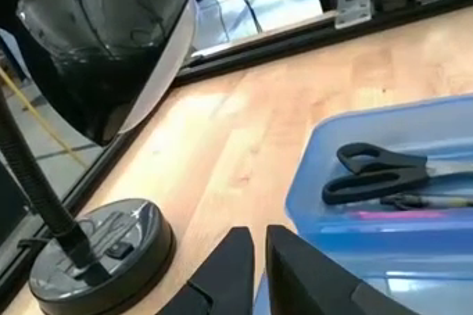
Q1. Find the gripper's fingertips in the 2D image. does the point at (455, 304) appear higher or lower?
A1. lower

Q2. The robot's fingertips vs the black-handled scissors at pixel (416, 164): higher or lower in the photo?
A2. lower

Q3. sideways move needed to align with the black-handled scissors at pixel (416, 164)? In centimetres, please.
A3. right 14.8 centimetres

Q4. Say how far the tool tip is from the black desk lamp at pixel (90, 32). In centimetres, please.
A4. 17.7 centimetres

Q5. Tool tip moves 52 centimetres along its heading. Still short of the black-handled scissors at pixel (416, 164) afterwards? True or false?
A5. false

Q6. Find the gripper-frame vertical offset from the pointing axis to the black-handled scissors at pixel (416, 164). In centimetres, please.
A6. down 6.5 centimetres

